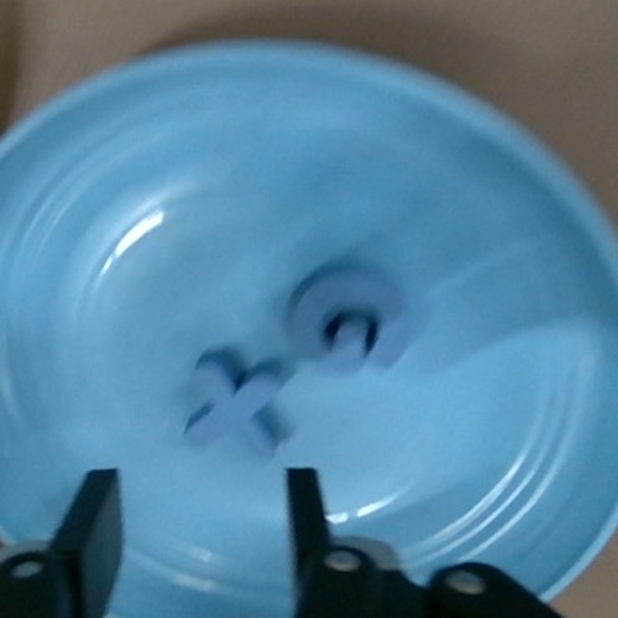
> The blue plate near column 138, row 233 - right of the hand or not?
no
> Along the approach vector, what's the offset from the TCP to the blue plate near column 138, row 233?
1.4 inches
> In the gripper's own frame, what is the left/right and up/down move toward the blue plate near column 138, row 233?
left by 0.7 inches / up by 2.4 inches
